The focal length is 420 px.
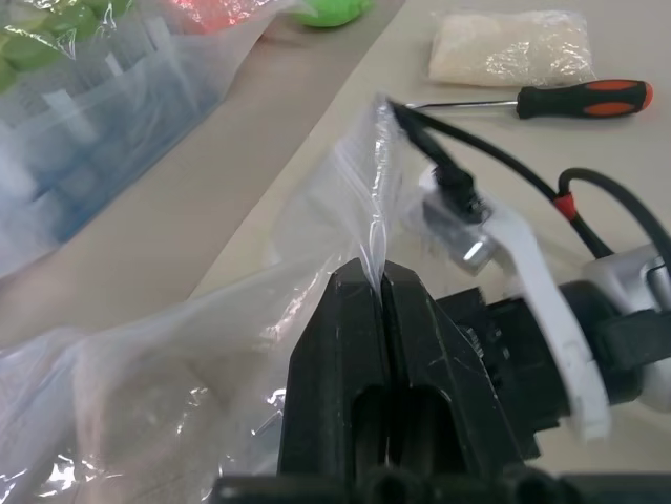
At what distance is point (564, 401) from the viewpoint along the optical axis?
0.128m

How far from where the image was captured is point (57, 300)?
0.282m

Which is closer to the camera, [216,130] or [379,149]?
[379,149]

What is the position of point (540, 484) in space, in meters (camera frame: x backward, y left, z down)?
(-0.050, -0.025, 0.029)

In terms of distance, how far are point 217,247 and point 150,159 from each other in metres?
0.124

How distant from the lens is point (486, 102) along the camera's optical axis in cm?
32.5

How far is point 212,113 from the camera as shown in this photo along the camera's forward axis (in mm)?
393

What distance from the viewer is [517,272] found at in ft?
0.430

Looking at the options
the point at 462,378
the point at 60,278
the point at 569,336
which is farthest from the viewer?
the point at 60,278

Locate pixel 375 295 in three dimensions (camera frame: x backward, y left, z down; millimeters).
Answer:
(-78, -8, 8)

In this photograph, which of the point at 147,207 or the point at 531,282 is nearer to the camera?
the point at 531,282

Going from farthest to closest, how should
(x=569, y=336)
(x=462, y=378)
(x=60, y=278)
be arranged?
1. (x=60, y=278)
2. (x=569, y=336)
3. (x=462, y=378)

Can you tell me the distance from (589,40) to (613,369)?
33.4 cm

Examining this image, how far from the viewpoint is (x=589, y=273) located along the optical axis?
0.157 metres

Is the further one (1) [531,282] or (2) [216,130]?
(2) [216,130]

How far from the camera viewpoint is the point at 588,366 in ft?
0.418

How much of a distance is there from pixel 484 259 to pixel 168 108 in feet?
0.996

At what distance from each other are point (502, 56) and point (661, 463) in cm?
29.6

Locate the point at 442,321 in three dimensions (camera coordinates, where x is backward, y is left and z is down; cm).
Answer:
(-7.1, -1.8, 1.2)

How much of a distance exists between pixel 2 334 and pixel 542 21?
1.492ft

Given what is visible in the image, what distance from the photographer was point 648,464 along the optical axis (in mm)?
159

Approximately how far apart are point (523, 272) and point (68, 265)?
12.16 inches

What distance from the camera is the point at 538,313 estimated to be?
4.95 inches
